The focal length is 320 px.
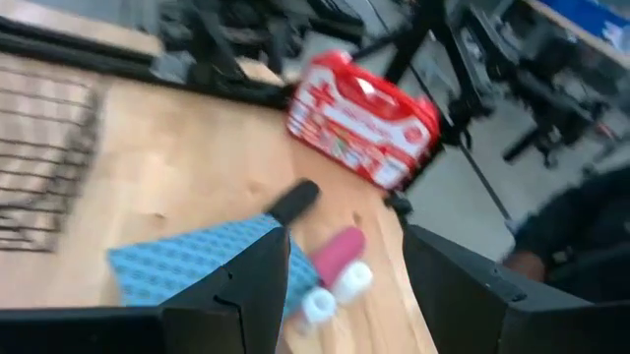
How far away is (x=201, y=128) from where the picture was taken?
21.37 inches

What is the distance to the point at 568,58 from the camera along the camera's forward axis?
2.012ft

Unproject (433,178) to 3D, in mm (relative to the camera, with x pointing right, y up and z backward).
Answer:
(780, 12, -2139)

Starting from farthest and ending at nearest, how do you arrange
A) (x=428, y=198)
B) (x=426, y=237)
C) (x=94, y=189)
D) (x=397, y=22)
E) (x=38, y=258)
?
(x=428, y=198) > (x=397, y=22) > (x=94, y=189) > (x=38, y=258) > (x=426, y=237)

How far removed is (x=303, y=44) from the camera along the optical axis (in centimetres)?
42.7

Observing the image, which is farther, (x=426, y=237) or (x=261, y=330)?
(x=426, y=237)

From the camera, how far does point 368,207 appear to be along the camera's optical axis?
1.840ft

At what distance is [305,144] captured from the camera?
61.3 cm

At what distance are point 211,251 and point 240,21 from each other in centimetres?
27.0

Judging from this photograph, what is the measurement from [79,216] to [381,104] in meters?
0.440

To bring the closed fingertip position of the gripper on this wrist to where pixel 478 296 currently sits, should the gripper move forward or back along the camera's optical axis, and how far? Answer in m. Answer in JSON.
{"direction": "back", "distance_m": 0.045}

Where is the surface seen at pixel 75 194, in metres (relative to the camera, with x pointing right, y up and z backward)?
(-0.296, -0.017, -0.385)

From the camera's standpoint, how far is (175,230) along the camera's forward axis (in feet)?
1.321

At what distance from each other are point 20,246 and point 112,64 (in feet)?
1.150

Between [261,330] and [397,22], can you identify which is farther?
[397,22]

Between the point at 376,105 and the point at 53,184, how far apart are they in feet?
1.493

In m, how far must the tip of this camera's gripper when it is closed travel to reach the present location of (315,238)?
0.372

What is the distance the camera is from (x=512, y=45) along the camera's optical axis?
69.8 centimetres

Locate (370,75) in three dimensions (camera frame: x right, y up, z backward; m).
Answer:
(0.085, 0.168, -0.508)

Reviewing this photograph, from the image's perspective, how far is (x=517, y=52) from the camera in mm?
670

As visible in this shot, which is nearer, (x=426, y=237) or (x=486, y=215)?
(x=426, y=237)

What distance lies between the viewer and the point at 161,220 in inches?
15.95

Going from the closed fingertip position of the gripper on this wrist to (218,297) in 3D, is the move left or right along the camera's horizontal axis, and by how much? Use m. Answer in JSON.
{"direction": "left", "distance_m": 0.029}

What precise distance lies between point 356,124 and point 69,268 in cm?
43.6

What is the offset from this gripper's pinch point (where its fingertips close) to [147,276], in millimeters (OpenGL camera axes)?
(-171, -72, -190)

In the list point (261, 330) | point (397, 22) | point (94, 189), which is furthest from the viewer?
point (397, 22)

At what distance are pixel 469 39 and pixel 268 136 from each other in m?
0.603
